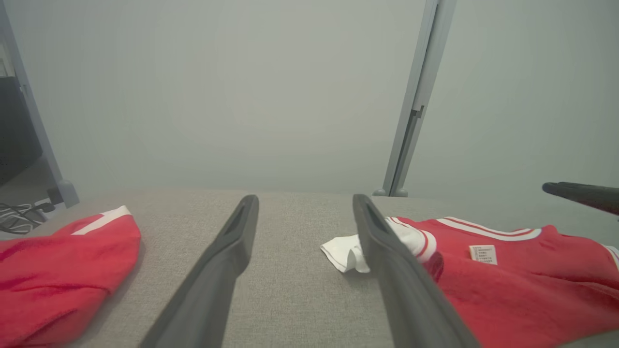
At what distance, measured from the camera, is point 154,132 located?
2.006 feet

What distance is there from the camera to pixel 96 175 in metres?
0.650

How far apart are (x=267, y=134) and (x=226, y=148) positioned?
12.1 cm

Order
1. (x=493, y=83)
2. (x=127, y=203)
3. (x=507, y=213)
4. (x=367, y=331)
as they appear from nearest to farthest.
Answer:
1. (x=367, y=331)
2. (x=127, y=203)
3. (x=507, y=213)
4. (x=493, y=83)

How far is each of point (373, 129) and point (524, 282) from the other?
1.669 ft

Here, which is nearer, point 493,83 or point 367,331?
point 367,331

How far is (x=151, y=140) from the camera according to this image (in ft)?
2.030

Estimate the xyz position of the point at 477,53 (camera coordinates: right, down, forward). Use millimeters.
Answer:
(420, -329, 579)

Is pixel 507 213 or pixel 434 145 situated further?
pixel 434 145

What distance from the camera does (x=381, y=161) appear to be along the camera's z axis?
0.695 meters

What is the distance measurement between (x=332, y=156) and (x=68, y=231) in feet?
1.830

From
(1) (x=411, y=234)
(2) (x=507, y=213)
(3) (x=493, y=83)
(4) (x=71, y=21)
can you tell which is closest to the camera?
(1) (x=411, y=234)

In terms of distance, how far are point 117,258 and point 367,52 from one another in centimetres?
61.0

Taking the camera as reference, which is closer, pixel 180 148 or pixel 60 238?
pixel 60 238

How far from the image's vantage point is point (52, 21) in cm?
48.2

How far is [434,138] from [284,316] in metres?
0.656

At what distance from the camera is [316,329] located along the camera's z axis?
0.195 metres

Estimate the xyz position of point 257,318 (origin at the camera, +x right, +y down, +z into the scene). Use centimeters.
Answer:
(-4.4, 11.4, 20.0)

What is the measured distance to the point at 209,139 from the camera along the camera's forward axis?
0.631 metres

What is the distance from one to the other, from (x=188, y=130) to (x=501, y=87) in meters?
0.834

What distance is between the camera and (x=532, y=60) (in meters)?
0.586

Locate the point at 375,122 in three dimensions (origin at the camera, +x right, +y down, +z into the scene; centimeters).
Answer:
(17.8, -16.8, 64.3)

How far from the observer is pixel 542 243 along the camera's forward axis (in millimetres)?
267
